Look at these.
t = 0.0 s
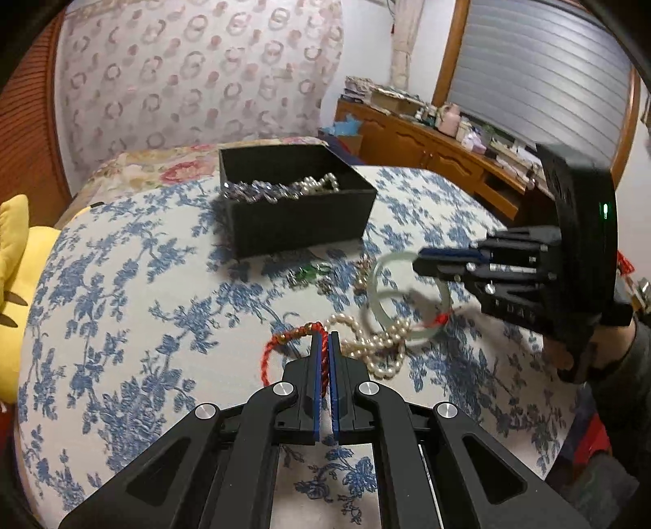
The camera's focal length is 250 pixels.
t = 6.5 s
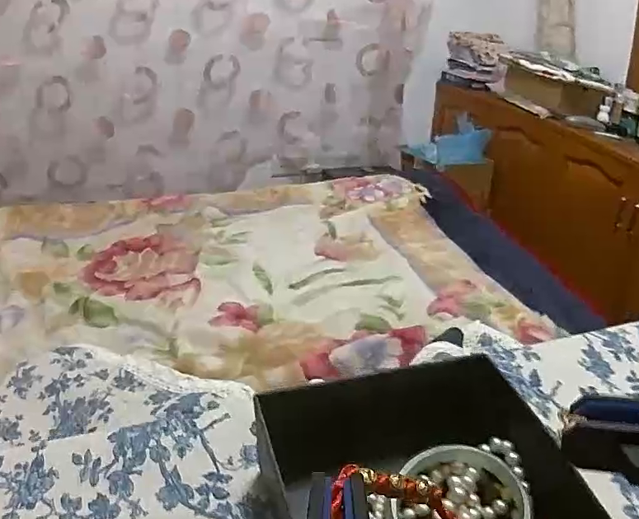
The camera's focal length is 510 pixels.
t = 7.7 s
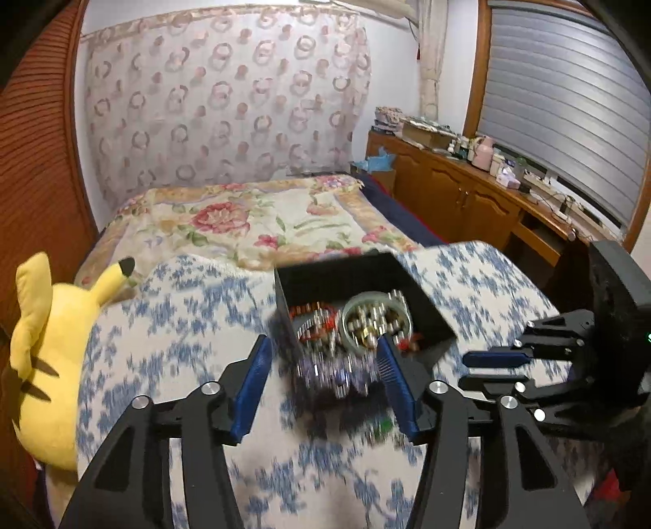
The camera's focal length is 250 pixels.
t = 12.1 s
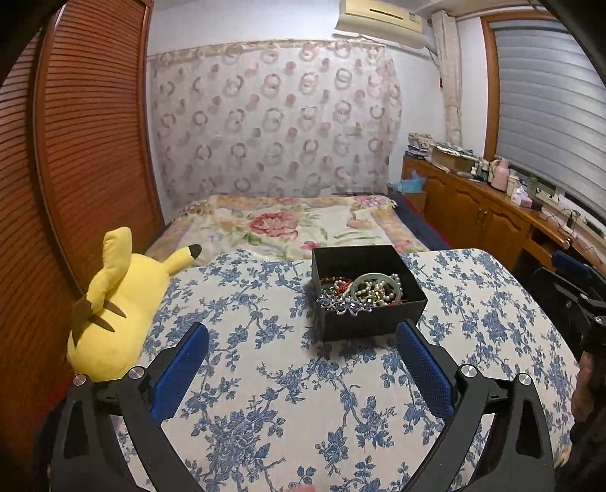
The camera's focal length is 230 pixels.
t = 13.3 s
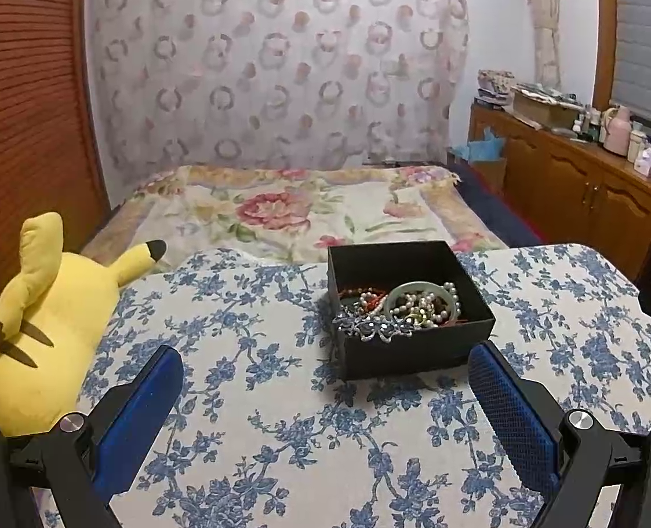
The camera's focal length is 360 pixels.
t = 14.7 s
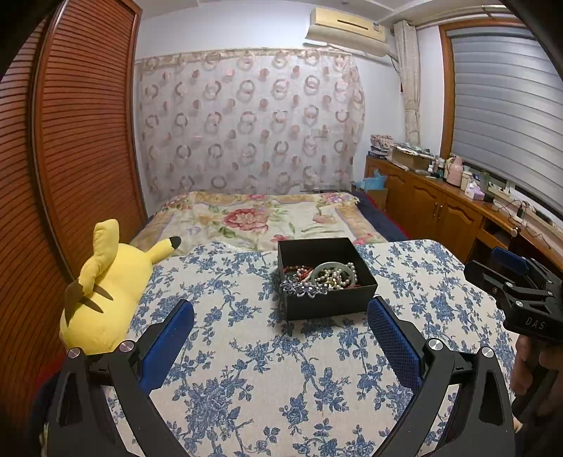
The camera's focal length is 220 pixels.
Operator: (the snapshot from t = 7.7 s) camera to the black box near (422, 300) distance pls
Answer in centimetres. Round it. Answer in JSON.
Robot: {"estimate_cm": 23}
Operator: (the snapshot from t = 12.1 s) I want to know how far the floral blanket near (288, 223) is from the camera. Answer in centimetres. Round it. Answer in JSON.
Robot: {"estimate_cm": 120}
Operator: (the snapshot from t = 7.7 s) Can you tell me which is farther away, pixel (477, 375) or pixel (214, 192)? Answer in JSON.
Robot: {"estimate": "pixel (214, 192)"}
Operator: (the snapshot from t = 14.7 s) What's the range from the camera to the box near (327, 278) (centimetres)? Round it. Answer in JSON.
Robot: {"estimate_cm": 35}
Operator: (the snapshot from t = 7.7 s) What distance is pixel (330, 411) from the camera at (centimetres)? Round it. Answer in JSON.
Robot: {"estimate_cm": 19}
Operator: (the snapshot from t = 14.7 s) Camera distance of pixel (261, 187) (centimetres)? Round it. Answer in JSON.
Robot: {"estimate_cm": 220}
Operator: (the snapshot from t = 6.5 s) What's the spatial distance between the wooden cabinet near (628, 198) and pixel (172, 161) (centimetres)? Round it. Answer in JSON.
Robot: {"estimate_cm": 166}
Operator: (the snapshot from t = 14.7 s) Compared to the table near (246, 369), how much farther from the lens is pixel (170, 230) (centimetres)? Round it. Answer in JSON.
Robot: {"estimate_cm": 76}
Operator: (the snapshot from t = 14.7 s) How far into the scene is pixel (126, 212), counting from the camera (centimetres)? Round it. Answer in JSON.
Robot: {"estimate_cm": 96}
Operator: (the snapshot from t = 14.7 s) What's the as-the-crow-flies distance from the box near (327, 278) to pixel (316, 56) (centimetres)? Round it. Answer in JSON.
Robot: {"estimate_cm": 226}
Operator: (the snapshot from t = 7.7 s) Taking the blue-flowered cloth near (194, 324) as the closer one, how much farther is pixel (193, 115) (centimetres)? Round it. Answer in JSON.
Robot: {"estimate_cm": 113}
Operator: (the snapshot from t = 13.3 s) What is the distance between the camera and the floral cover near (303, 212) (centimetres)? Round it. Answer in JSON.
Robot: {"estimate_cm": 119}
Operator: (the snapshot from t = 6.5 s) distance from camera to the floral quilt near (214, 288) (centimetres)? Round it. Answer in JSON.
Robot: {"estimate_cm": 96}
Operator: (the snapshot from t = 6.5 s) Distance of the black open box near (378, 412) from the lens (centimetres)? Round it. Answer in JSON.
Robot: {"estimate_cm": 25}
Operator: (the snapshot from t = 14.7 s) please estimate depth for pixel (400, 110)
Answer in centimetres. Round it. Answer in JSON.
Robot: {"estimate_cm": 189}
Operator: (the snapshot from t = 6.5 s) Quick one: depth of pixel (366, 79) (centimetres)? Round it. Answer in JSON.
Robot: {"estimate_cm": 208}
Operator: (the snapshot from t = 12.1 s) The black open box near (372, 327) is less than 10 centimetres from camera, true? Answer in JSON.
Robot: {"estimate": false}
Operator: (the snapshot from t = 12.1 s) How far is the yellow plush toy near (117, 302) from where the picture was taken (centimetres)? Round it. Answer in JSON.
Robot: {"estimate_cm": 42}
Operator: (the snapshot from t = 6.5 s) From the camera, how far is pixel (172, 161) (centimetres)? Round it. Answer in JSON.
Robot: {"estimate_cm": 199}
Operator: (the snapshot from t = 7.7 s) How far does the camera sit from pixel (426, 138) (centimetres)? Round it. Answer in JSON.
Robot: {"estimate_cm": 147}
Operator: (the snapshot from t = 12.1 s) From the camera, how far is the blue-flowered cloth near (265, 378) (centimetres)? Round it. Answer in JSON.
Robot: {"estimate_cm": 23}
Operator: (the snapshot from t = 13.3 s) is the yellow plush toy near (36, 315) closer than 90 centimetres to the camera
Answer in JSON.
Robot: {"estimate": true}
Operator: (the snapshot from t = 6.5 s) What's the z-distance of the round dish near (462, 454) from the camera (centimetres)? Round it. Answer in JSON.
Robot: {"estimate_cm": 23}
